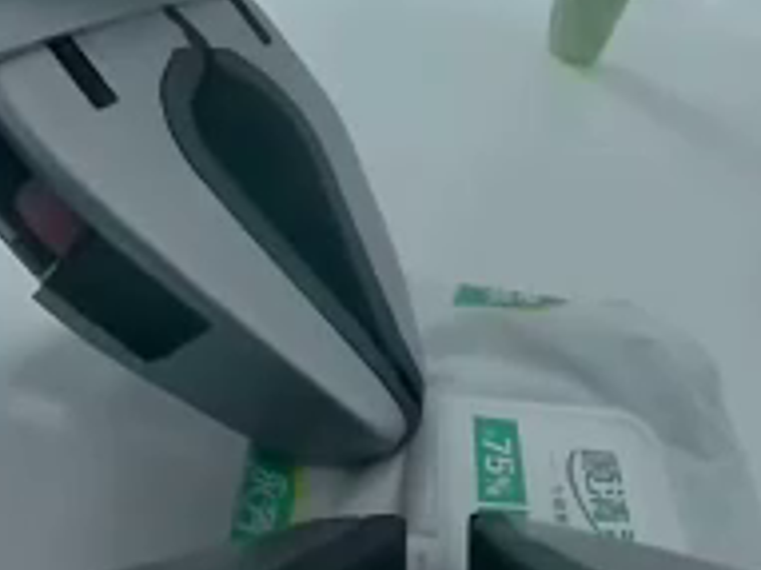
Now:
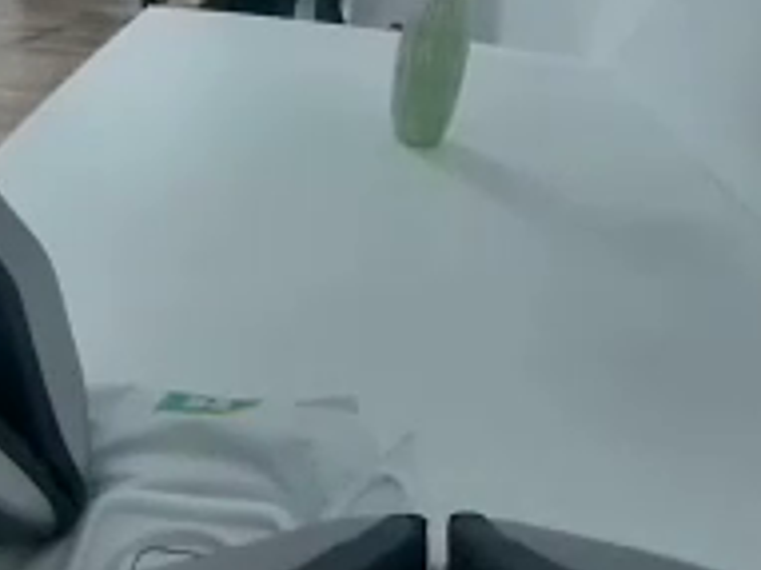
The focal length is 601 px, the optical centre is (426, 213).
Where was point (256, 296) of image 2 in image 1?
[464, 197]
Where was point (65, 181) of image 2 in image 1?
hidden
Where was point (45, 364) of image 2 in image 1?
[366, 238]
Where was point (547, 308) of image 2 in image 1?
[745, 231]
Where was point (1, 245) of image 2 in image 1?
[296, 91]
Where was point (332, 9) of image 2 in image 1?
out of view
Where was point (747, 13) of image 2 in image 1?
out of view
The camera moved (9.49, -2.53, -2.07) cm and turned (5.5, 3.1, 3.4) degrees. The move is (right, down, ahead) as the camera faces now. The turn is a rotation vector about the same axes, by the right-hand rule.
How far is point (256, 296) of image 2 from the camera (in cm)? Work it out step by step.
Same point in image 1: (464, 197)
Lens distortion: small
With the camera's turn undone = (464, 197) rotated by (-5.5, -3.1, -3.4) degrees = (432, 253)
Parallax in x = 432 - 256 = 176 px
Pixels from centre = 432 - 426 = 6 px
Depth = (focal length * move right - pixels from centre * move ahead) / parallax = (601 * 9.49 - 6 * (-2.07)) / 176 = (5703.49 - (-12.42)) / 176 = 5715.91 / 176 = 32.5 cm
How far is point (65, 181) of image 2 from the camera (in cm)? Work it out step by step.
Same point in image 1: hidden, so can't triangulate
Depth: about 38.1 cm
